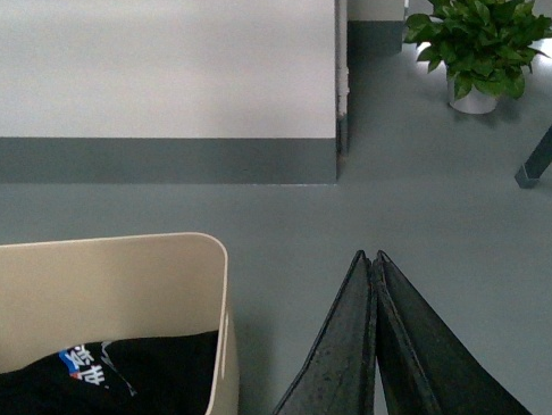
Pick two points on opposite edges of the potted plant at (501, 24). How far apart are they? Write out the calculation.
True span ≈ 30.4 cm
Opposite edges: (446, 66), (534, 1)
Span in pixels = sqrt((534 - 446)^2 + (66 - 1)^2) = 109 px
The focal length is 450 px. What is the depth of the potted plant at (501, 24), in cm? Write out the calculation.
Depth = focal length * true span / span in pixels = 450 * 30.4 / 109 = 125.5 cm
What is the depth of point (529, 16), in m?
1.256
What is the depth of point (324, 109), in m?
0.927
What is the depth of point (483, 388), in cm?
6.3
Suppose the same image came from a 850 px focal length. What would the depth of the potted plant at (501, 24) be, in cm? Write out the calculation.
Depth = focal length * true span / span in pixels = 850 * 30.4 / 109 = 237.1 cm
